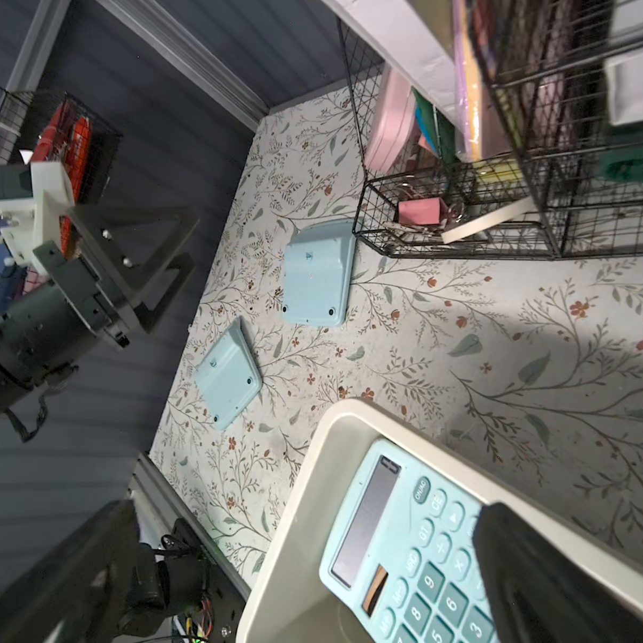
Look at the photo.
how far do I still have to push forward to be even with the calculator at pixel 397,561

Approximately 8.9 centimeters

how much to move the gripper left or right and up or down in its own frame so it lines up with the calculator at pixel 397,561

Right: 6.0 centimeters, then down: 16.4 centimeters

